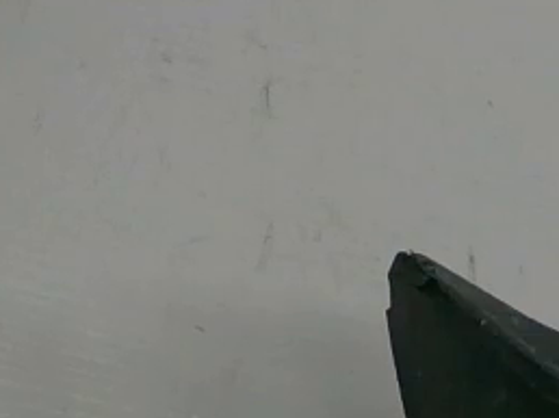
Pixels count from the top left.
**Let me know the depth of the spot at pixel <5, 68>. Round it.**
approximately 11 in

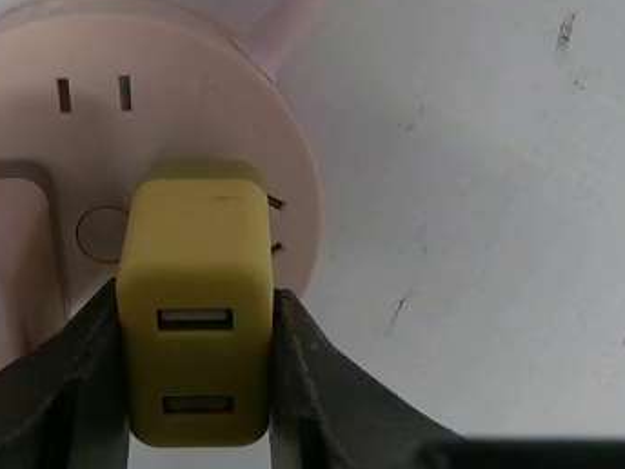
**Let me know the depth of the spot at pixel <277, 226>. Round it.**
approximately 7 in

